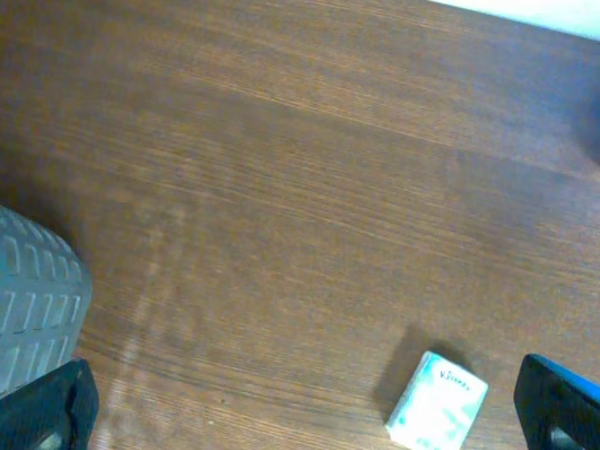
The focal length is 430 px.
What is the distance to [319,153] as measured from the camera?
410mm

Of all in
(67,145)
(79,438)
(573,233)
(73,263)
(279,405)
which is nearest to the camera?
(79,438)

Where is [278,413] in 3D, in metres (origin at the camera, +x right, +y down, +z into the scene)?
(-0.018, 0.161, 0.363)

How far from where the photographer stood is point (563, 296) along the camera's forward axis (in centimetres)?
37.8

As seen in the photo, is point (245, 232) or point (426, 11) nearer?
point (245, 232)

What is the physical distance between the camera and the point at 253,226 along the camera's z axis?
1.301 feet

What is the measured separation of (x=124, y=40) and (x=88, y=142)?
0.374ft

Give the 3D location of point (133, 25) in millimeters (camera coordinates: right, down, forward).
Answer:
(-171, -205, 442)

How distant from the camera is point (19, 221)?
283mm

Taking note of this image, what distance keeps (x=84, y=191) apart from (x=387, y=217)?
28.5cm

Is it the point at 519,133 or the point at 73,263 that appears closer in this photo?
the point at 73,263

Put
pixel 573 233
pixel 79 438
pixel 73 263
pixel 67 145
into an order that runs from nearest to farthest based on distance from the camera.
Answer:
pixel 79 438, pixel 73 263, pixel 573 233, pixel 67 145

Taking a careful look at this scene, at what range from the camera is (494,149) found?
40.7cm

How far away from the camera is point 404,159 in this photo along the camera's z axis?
0.407 m

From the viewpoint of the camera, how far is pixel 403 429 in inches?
13.08

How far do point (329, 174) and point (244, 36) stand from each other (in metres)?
0.170

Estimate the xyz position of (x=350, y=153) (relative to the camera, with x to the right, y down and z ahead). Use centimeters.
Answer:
(4.9, -6.8, 40.9)

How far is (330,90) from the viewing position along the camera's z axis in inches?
16.64

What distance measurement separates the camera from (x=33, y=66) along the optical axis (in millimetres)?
435

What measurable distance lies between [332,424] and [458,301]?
0.505 ft

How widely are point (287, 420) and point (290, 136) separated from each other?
257mm

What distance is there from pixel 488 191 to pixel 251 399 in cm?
28.7
